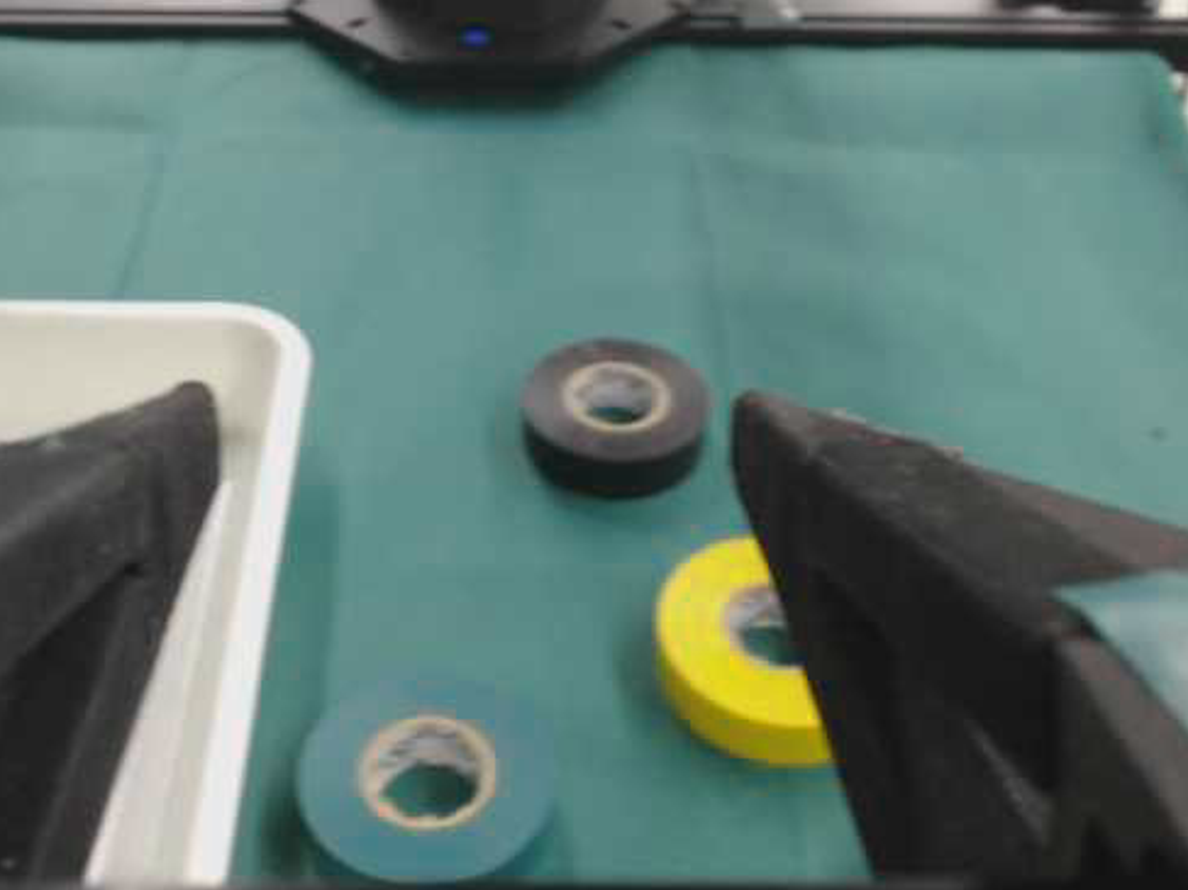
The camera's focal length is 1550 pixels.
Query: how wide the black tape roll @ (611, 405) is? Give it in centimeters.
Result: 6.3
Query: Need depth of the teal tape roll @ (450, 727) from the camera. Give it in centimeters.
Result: 44.6
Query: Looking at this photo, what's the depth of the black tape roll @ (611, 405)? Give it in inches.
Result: 22.5
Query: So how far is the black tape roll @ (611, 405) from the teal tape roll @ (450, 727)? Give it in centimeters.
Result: 16.4
